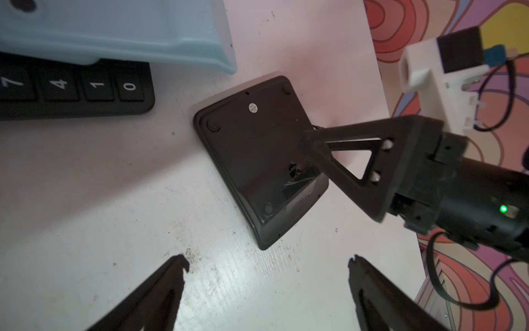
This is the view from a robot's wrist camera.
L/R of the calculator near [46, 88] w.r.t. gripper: left
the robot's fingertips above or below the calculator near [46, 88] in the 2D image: below
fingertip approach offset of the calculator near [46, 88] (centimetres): 5
